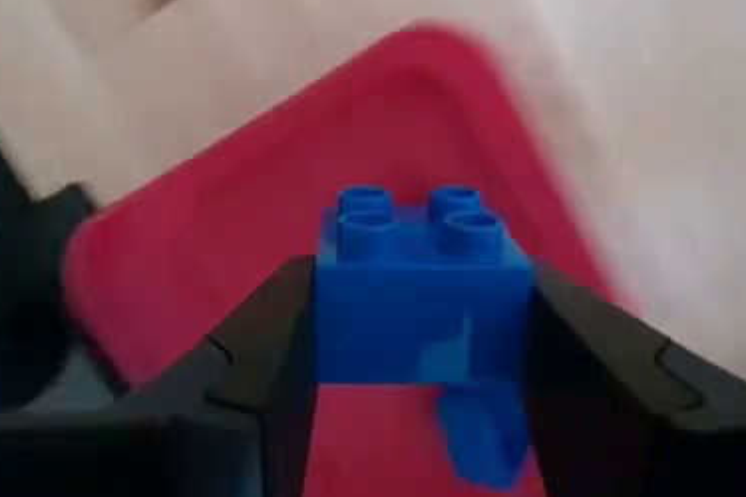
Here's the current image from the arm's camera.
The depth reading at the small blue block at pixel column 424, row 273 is 4 inches.
